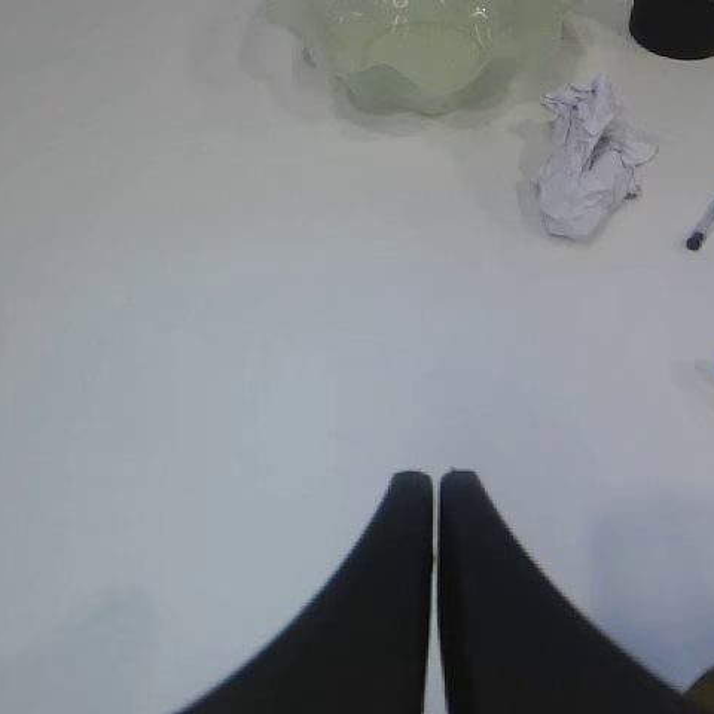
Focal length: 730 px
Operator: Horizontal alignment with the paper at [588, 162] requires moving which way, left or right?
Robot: Right
